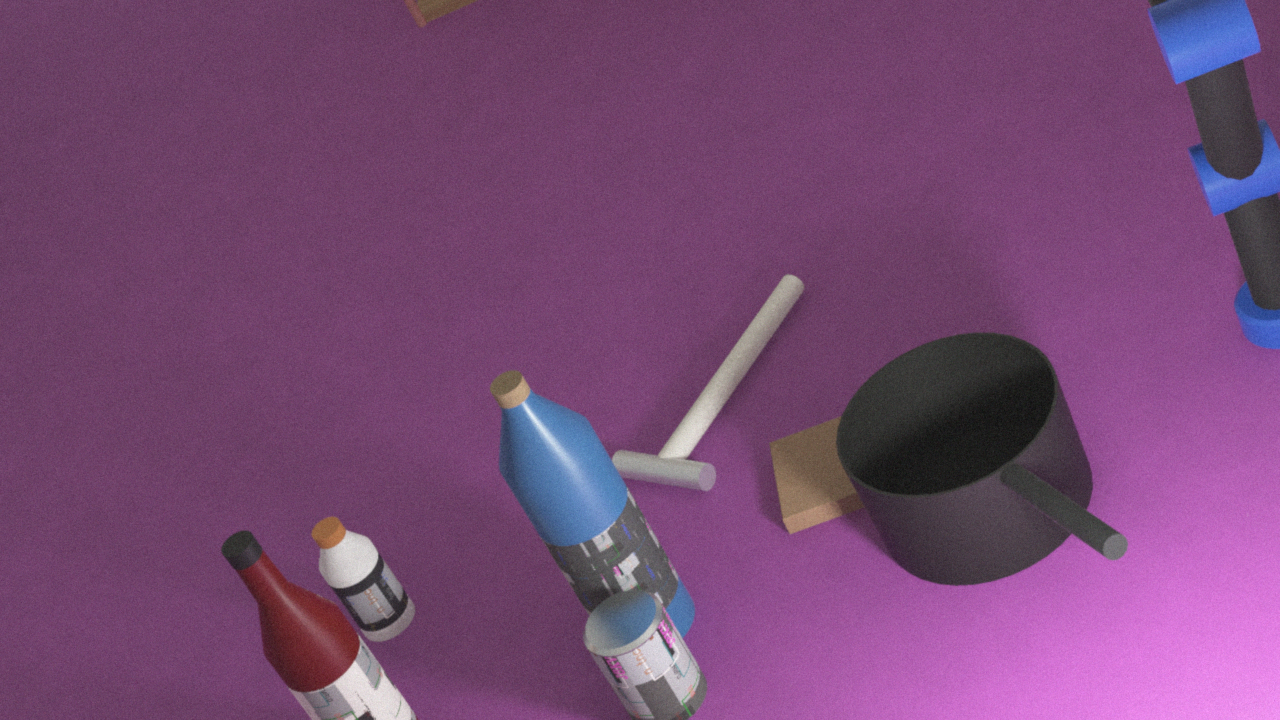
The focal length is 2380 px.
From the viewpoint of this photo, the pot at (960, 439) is 219 centimetres away.
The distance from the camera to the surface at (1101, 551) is 182 centimetres.
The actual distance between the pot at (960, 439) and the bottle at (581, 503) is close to 38 centimetres.
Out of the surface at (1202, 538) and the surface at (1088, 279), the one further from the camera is the surface at (1088, 279).
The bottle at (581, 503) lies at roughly 203 centimetres from the camera.
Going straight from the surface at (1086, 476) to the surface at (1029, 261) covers 34 centimetres.
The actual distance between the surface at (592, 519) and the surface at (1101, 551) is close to 45 centimetres.
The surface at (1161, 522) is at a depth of 201 centimetres.
